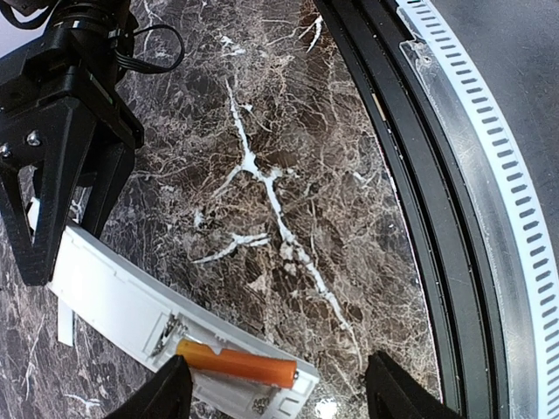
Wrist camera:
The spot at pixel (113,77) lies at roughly 0.141 m from the camera.
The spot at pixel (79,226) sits 0.117 m from the camera.
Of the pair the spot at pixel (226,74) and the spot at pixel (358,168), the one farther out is the spot at pixel (226,74).
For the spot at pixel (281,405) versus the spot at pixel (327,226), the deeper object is the spot at pixel (327,226).
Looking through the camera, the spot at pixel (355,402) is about 0.196 m away.
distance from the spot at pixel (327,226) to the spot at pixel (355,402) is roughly 0.145 m
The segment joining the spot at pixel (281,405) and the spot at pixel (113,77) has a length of 0.179 m.
